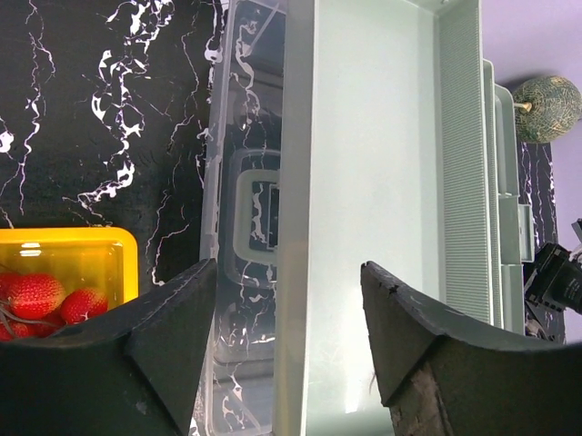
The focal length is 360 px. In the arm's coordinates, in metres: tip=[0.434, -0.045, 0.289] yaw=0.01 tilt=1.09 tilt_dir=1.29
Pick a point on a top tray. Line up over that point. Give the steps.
Top tray: pixel (373, 182)
Spot straight below the gripper: (172, 270)
Gap right in the picture ≈ 0.115 m
Gap up in the picture ≈ 0.070 m
Picture right, in the arm's axes = (cos(yaw), sin(yaw)) = (cos(0.01), sin(0.01)) = (1.000, 0.010)
Picture up, in the arm's axes = (-sin(yaw), cos(yaw)) = (-0.010, 1.000)
Move = gap right × picture right + gap up × picture up = 0.115 × (1.000, 0.010) + 0.070 × (-0.010, 1.000) = (0.114, 0.071) m
Goal = tip + move = (0.434, -0.045) + (0.114, 0.071) = (0.548, 0.026) m
Length of the move = √(0.114² + 0.071²) = 0.134 m
Lined up before moving (within 0.02 m)? 0.134 ≥ 0.02, so no
